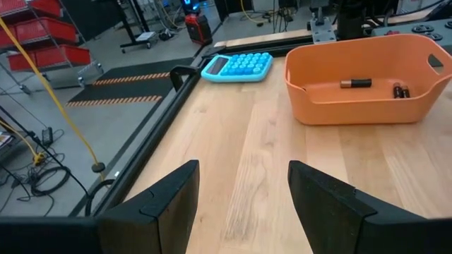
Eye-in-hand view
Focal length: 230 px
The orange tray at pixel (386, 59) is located 39.5 cm from the end effector's fingertips.
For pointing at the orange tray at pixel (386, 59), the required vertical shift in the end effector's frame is up.
